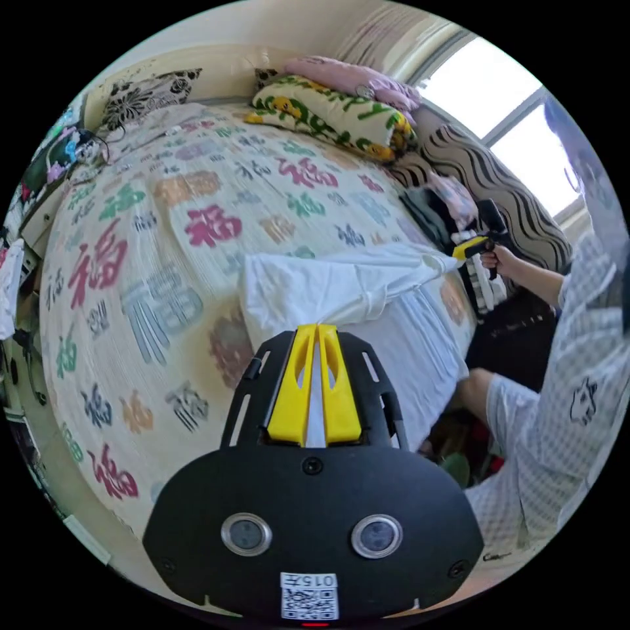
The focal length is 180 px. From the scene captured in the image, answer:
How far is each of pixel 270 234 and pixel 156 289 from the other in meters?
0.274

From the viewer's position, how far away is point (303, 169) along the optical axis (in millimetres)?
543

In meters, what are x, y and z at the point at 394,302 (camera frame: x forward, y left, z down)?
(0.463, -0.201, -0.053)

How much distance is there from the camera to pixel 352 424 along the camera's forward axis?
2.49 inches

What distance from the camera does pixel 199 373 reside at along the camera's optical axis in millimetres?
265

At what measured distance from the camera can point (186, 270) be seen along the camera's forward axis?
11.93 inches

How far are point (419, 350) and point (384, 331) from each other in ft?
0.421

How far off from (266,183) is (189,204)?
23.2cm

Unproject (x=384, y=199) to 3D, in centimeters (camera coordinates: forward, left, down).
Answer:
(68.1, -29.1, -54.4)

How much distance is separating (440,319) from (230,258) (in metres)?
0.623

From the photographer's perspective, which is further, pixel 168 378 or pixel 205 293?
pixel 205 293

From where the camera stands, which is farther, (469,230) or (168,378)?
(469,230)

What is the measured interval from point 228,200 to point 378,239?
45.8cm

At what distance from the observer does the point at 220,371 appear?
0.279m

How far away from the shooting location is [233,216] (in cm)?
38.0

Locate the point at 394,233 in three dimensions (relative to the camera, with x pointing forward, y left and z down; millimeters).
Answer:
(593, -277, -322)

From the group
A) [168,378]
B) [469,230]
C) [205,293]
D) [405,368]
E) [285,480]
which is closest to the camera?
[285,480]

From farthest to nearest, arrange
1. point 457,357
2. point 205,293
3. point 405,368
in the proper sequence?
point 457,357
point 405,368
point 205,293

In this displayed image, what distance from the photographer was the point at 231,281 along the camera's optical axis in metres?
0.332

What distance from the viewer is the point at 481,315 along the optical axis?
653mm

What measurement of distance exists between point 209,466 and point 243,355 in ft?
0.905

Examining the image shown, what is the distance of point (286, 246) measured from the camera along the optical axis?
40.0 centimetres

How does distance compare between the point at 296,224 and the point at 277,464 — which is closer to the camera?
the point at 277,464
